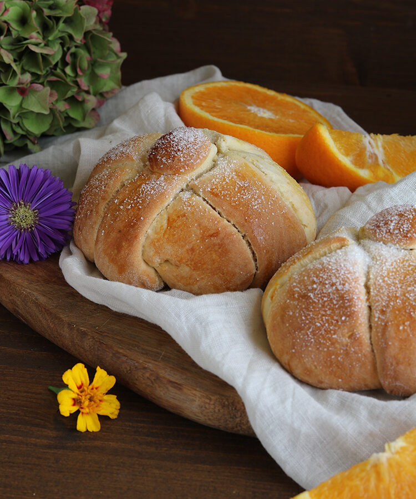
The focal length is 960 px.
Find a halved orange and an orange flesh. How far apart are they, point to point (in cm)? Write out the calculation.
Halved orange: pixel (251, 117), depth ≈ 53.8 cm
Orange flesh: pixel (255, 109), depth ≈ 54.9 cm
Difference in the image plane ≈ 0.7 cm
Depth difference = 54.9 − 53.8 = 1.1 cm
Total distance = √(difference in the image plane² + depth difference²) = √(0.7² + 1.1²) = 1.3 cm
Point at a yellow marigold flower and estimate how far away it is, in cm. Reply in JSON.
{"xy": [87, 397], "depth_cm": 39.9}
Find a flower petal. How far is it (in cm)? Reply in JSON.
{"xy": [76, 377], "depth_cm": 40.7}
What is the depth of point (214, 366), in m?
0.388
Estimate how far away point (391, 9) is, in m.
0.677
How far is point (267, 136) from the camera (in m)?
0.516
